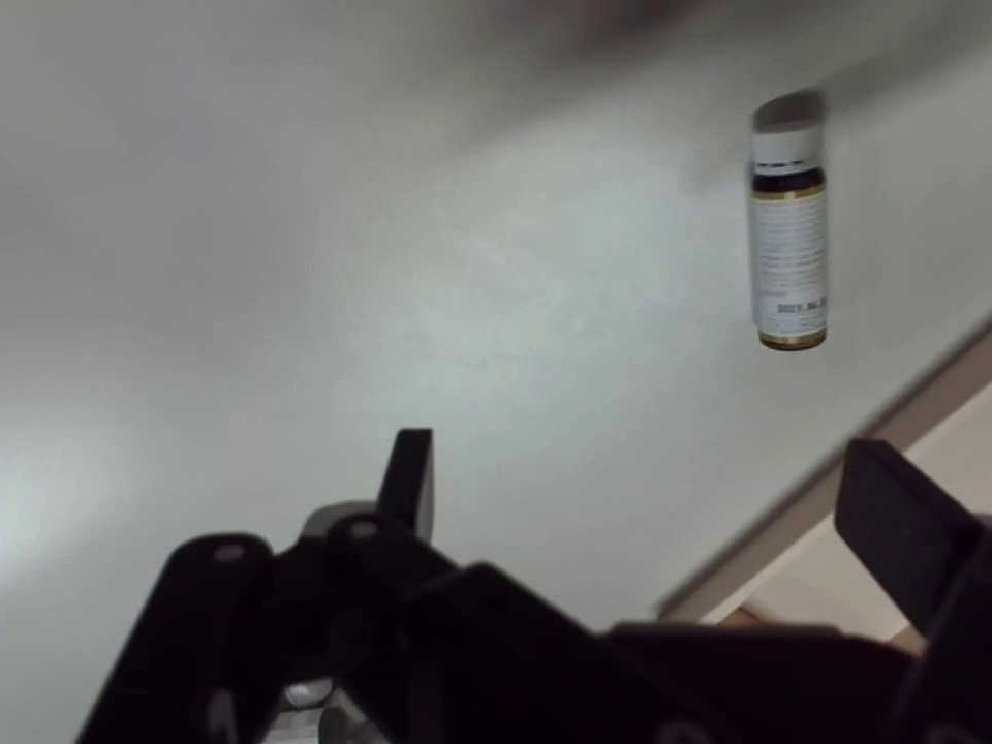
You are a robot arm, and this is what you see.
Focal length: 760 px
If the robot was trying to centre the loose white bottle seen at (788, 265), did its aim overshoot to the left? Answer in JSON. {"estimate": "yes"}
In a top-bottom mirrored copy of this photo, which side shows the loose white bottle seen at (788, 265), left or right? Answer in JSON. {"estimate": "right"}
